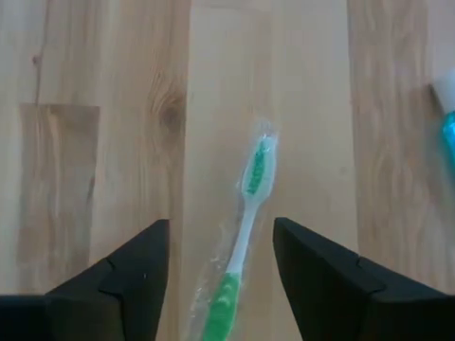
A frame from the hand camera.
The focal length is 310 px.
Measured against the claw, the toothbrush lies right.
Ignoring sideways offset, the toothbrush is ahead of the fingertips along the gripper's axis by 2 inches.
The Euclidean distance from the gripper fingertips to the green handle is 2 inches.
